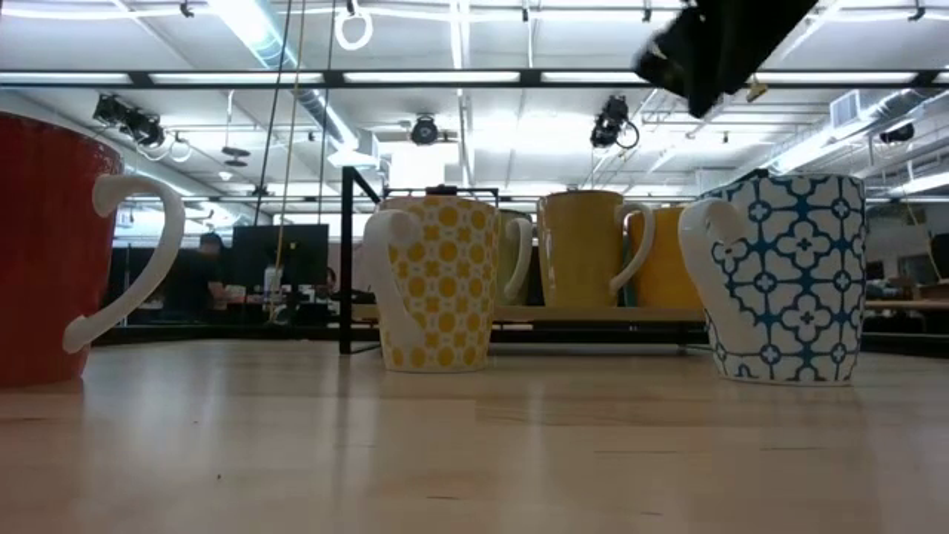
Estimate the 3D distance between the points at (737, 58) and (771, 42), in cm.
2.2
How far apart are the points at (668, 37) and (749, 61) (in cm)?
8.2
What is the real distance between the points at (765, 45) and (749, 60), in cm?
1.3
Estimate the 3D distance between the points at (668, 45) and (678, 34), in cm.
1.4
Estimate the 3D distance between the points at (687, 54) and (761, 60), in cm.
6.2
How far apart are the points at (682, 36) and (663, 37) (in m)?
0.018
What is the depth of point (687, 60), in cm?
32.4
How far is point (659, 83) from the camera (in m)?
0.392
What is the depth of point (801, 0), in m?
0.272
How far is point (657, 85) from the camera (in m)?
0.394
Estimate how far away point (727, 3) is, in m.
0.335
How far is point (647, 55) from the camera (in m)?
0.370
